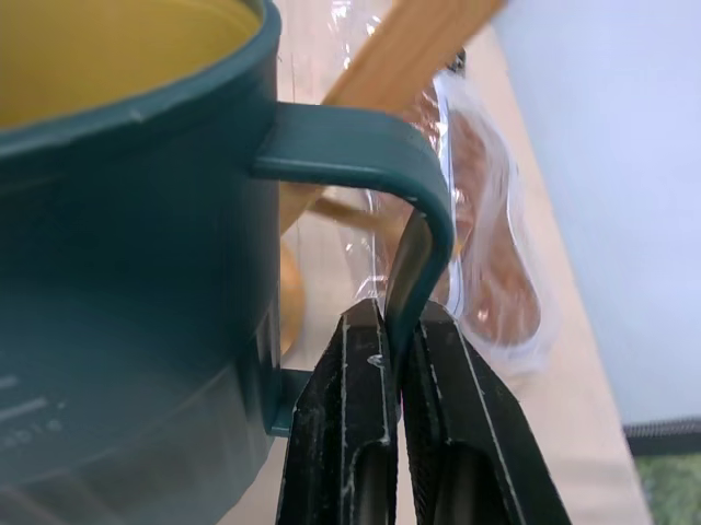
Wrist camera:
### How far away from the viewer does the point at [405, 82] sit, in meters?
The depth is 0.113 meters.

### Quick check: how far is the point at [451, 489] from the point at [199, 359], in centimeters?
That's roughly 4.3 centimeters.

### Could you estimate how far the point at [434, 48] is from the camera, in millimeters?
106 millimeters or so.

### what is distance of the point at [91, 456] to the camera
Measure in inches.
Around 2.8 inches.

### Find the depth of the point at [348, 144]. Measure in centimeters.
The depth is 6.1 centimeters.

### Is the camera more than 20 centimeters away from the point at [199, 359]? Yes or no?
no

